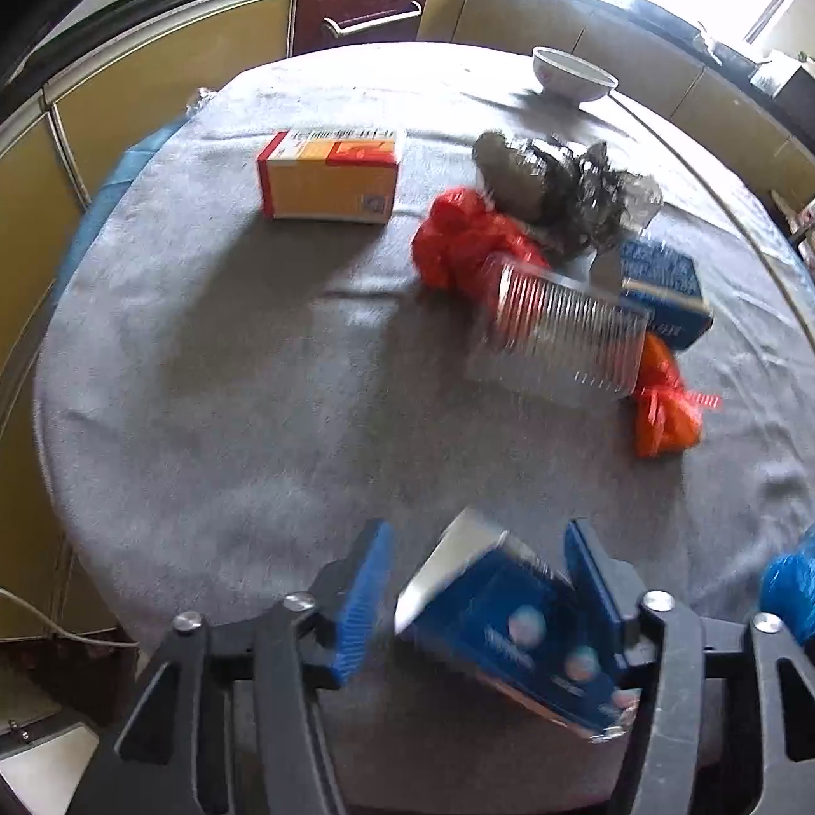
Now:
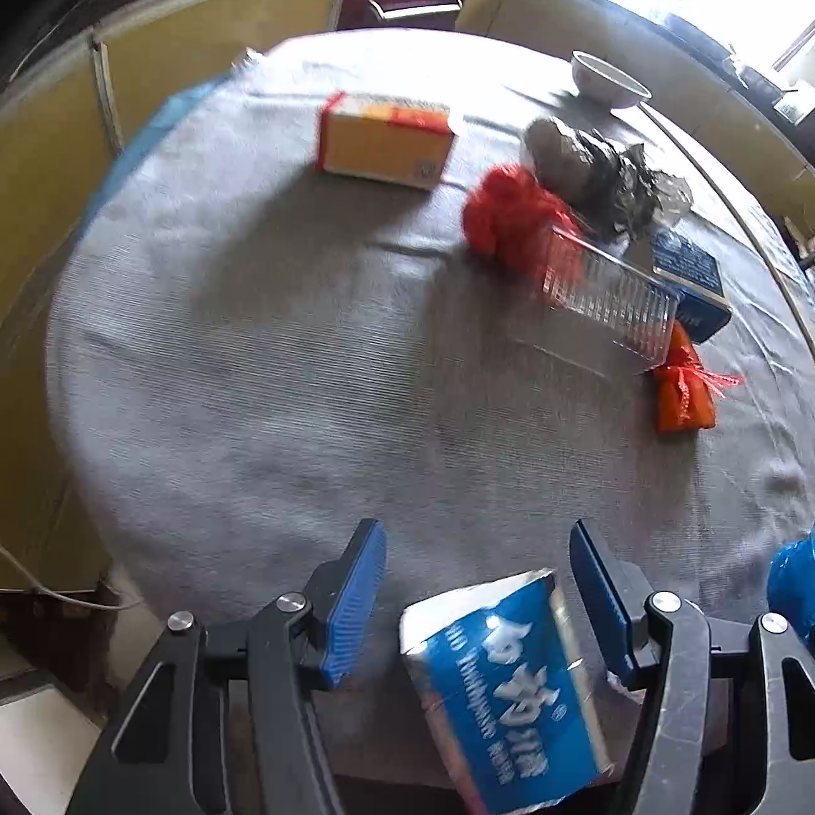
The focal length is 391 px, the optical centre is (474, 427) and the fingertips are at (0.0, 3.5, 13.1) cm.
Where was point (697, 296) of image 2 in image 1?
[673, 306]
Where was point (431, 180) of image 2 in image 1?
[383, 213]
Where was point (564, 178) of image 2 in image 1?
[517, 196]
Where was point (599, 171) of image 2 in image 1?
[554, 183]
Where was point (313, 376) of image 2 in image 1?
[277, 440]
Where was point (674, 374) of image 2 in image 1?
[649, 398]
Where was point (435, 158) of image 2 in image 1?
[381, 191]
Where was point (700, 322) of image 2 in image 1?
[680, 331]
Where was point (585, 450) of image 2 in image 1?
[560, 488]
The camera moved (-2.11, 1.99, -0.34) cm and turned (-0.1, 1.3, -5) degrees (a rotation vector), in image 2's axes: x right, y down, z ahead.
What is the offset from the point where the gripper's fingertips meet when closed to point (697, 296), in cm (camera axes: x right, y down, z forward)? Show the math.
Match in image 1: (673, 306)
Lens distortion: too large to triangulate
Depth ≈ 20.4 cm
Right of the camera ≈ 13.8 cm
Down from the camera ≈ -8.1 cm
From the fingertips = (right, down, depth) - fingertips = (13.8, -8.1, 20.4) - (0.0, 3.5, 13.1) = (13.8, -11.6, 7.3) cm
Between the fingers? no
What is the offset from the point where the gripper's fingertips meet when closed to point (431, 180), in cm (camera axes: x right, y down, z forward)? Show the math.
Match in image 1: (383, 213)
Lens distortion: too large to triangulate
Depth ≈ 20.3 cm
Right of the camera ≈ -2.7 cm
Down from the camera ≈ -15.1 cm
From the fingertips = (right, down, depth) - fingertips = (-2.7, -15.1, 20.3) - (0.0, 3.5, 13.1) = (-2.7, -18.6, 7.2) cm
Between the fingers? no
